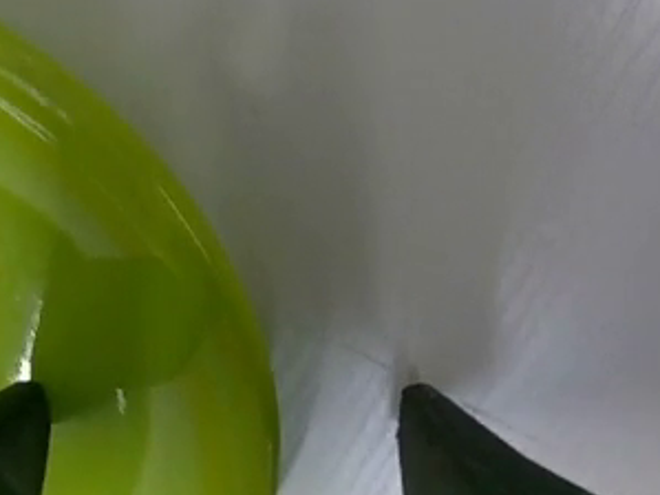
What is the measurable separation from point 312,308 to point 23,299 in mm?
46

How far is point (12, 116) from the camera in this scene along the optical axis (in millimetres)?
119

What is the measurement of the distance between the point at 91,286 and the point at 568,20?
7.9 centimetres

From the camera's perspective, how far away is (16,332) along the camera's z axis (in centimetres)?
13.6

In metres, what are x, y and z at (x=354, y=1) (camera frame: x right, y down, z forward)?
(0.003, -0.034, 0.121)

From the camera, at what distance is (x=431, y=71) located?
125 millimetres

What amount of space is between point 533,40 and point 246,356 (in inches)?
2.43

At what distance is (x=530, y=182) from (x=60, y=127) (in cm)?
6.8

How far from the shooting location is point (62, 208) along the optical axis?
0.414 ft

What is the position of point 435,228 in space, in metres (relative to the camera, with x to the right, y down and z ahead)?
(0.016, -0.003, 0.134)

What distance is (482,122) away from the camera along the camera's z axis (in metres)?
0.128

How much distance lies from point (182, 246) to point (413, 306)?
1.51 inches

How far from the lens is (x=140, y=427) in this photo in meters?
0.142

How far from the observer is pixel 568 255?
0.446 feet

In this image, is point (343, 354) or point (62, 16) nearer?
point (62, 16)

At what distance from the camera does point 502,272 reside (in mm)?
137

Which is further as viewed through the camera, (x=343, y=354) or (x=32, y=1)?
(x=343, y=354)

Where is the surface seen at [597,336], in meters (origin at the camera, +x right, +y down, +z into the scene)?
(0.042, 0.014, 0.142)

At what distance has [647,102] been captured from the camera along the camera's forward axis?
0.416 feet
